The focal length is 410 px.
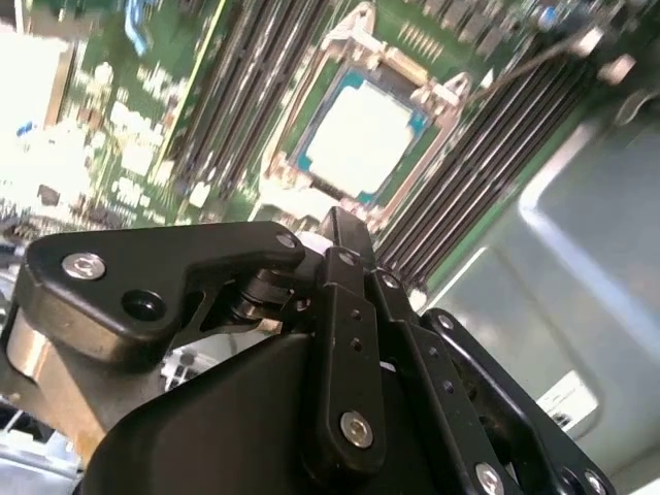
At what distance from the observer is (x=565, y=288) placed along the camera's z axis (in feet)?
0.553

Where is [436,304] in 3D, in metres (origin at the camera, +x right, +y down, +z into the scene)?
(0.065, 0.035, 0.246)

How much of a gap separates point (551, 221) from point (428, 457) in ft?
0.528

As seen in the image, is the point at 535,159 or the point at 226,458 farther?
the point at 535,159

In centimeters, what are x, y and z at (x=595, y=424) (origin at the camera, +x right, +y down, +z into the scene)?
(8.8, 5.8, 13.3)

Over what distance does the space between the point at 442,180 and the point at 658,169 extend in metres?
0.090

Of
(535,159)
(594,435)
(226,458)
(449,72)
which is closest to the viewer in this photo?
(226,458)

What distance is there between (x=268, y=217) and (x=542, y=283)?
0.142 meters

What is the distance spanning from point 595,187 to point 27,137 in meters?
0.277

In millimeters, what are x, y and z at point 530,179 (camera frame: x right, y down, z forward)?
(108, -36, 218)

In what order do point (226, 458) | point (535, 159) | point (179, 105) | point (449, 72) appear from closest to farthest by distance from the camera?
point (226, 458)
point (179, 105)
point (449, 72)
point (535, 159)

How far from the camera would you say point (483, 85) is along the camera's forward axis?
0.635 ft

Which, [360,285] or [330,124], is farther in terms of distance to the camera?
[330,124]

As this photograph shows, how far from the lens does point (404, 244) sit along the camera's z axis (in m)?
0.234

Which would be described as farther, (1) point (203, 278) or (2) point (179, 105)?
(2) point (179, 105)

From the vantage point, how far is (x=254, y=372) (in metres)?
0.072

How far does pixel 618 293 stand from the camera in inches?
5.82

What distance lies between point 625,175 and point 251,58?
0.563 ft

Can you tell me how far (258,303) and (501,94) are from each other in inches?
6.38

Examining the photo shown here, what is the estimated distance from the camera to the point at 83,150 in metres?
0.209

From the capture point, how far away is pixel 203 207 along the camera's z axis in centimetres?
22.6

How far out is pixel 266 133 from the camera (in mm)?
203

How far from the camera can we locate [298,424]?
67 millimetres
